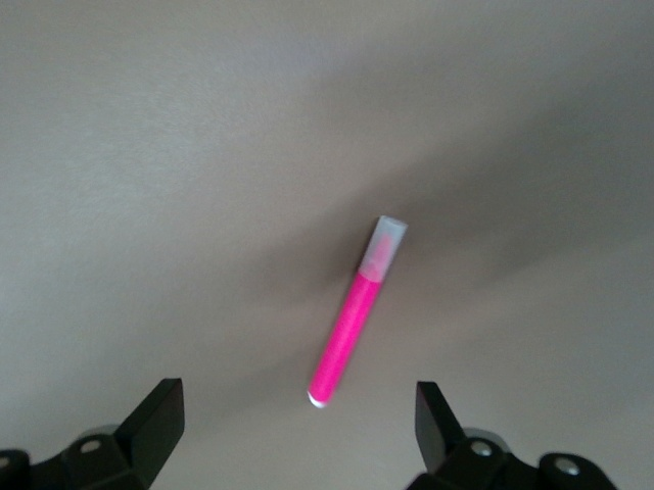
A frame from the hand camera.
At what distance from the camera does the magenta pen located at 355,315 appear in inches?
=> around 9.3 inches
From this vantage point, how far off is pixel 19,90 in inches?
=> around 7.9 inches
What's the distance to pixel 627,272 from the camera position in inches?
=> around 9.4 inches
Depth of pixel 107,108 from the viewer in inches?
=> around 8.1 inches
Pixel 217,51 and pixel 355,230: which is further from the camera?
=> pixel 355,230
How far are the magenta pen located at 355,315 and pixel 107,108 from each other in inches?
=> around 6.9 inches
